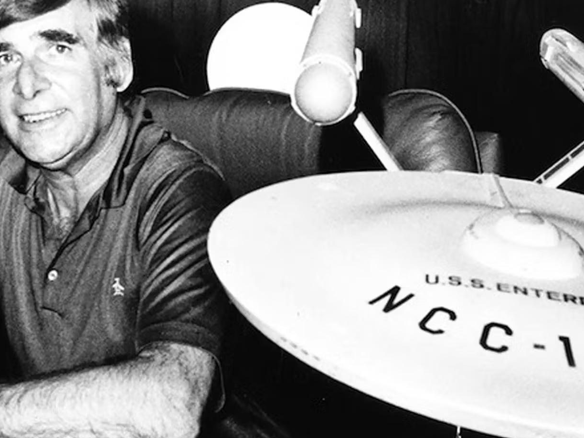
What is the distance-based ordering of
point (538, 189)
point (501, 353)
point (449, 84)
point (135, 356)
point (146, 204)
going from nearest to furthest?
point (501, 353) < point (538, 189) < point (135, 356) < point (146, 204) < point (449, 84)

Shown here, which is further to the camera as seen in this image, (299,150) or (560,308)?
(299,150)

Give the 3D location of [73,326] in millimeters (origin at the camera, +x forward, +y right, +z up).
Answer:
(1722, -303, -150)

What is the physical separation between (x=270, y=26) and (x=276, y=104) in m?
0.67

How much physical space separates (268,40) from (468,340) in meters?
1.67

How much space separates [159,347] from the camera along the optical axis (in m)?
1.42

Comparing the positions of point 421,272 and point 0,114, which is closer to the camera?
point 421,272

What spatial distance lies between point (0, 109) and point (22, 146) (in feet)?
0.22

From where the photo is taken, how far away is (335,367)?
0.69 meters

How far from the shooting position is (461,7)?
129 inches

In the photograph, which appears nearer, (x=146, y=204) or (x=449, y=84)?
(x=146, y=204)

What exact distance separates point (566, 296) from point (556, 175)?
0.30 meters

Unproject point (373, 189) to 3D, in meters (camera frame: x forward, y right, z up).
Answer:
(0.93, 0.06, 0.02)

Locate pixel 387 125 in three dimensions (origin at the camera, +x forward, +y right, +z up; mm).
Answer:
(1657, 125, 123)

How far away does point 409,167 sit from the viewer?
1.61 m

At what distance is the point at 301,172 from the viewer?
1657 mm

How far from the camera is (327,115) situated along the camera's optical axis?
0.93 meters

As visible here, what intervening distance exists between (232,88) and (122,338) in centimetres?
41

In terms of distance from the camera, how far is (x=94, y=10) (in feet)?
5.78

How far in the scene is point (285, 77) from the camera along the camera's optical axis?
2.21 metres

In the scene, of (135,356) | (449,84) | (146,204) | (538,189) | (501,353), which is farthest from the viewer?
(449,84)

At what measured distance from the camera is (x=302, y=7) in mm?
3010

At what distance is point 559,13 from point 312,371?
1640mm
